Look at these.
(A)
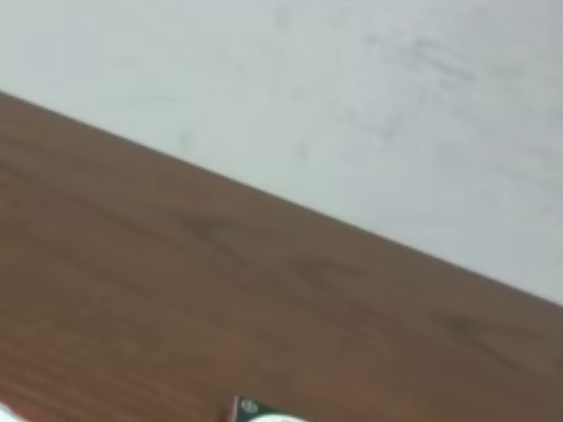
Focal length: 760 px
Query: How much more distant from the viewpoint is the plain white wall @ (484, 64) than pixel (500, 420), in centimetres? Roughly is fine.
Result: Roughly 12 cm.
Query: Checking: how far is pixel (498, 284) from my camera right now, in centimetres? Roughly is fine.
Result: About 65 cm.
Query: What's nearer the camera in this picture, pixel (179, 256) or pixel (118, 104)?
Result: Pixel (179, 256) is the nearer one.
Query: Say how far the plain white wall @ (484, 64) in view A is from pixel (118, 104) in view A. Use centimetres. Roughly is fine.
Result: Best guess: 28 cm.
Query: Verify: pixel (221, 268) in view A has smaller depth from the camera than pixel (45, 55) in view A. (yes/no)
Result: Yes.
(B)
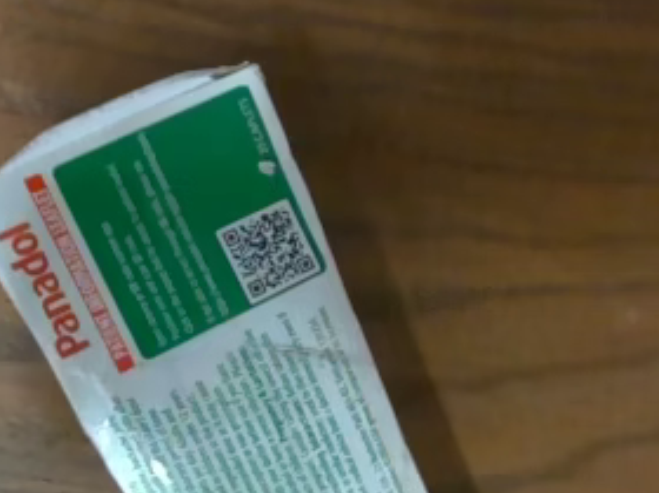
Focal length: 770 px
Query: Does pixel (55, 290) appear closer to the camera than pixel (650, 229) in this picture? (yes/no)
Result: Yes.
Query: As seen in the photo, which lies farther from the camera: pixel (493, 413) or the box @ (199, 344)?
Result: The more distant is pixel (493, 413).
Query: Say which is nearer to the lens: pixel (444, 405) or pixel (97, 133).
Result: It looks like pixel (97, 133) is nearer.
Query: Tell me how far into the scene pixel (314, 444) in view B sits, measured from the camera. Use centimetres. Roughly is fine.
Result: Roughly 13 cm.
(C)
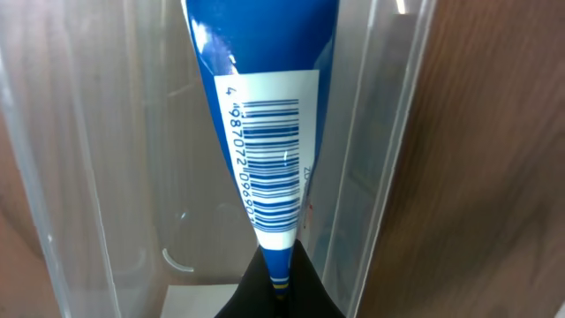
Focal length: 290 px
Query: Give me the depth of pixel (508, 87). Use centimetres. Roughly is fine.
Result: It's 23 cm away.
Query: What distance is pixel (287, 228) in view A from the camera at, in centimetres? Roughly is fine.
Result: I'd estimate 59 cm.
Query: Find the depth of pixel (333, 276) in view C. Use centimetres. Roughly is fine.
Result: I'd say 28 cm.
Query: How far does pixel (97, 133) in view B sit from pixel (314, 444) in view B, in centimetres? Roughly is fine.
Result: Roughly 6 cm.
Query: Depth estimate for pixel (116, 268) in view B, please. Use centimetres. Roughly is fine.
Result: About 11 cm.
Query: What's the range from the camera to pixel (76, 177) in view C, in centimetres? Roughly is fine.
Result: Looks like 20 cm.
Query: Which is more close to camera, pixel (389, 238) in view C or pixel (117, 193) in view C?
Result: Going with pixel (117, 193) in view C.
